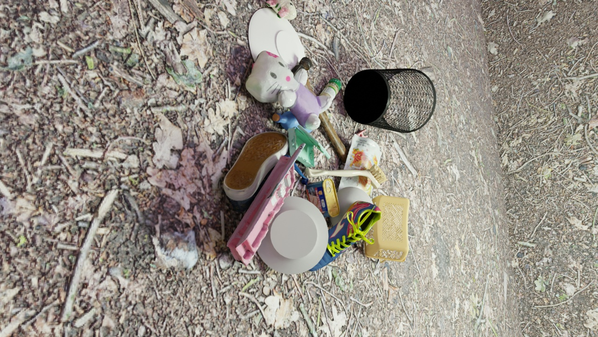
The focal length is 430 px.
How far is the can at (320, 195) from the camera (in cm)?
111.2
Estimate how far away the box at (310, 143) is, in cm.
104.5
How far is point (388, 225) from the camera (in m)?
1.242
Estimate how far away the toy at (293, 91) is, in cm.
101.5
